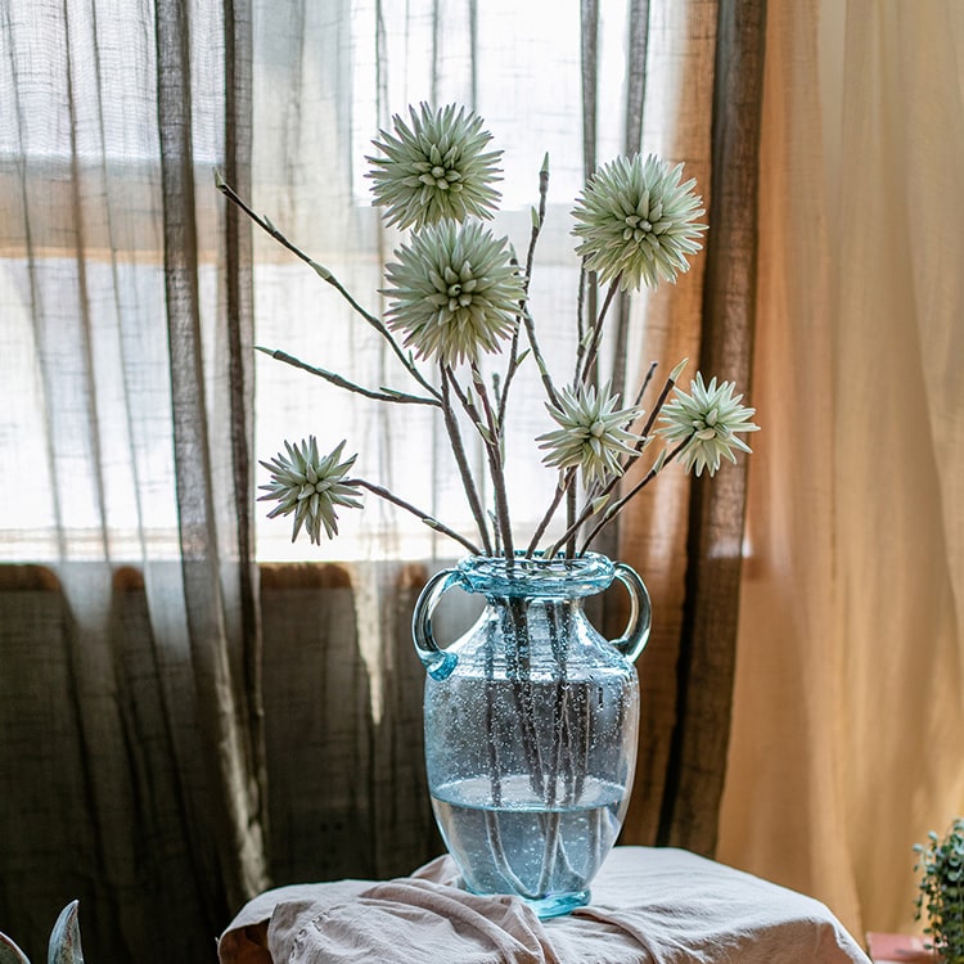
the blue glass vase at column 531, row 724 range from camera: 1.49 m
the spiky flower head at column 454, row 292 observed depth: 1.36 m
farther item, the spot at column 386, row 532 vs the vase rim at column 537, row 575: the spot at column 386, row 532
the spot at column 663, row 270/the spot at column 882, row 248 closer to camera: the spot at column 663, row 270
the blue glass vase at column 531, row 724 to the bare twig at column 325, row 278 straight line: 0.39 m
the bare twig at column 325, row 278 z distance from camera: 1.48 m
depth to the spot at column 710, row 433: 1.49 m
